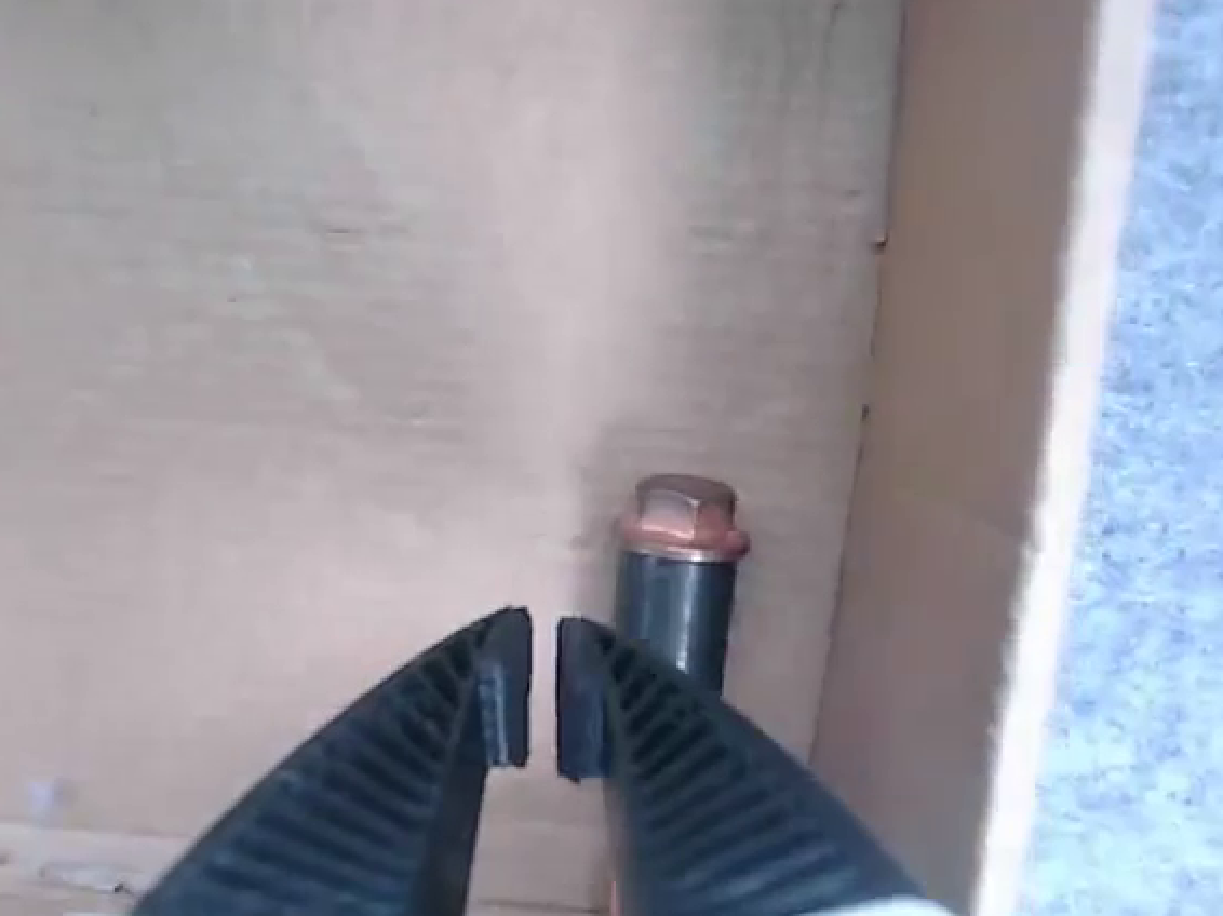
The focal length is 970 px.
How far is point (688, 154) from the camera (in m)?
0.151
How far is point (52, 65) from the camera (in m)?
0.156
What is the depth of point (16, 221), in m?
0.159
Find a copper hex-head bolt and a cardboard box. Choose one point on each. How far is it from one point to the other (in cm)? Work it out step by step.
Copper hex-head bolt: pixel (681, 515), depth ≈ 15.1 cm
Cardboard box: pixel (370, 256), depth ≈ 15.6 cm
Gap in the image plane ≈ 6.4 cm
Depth gap = 15.6 - 15.1 = 0.5 cm
Straight-line distance = √(gap in the image plane² + depth gap²) = √(6.4² + 0.5²) = 6.4 cm
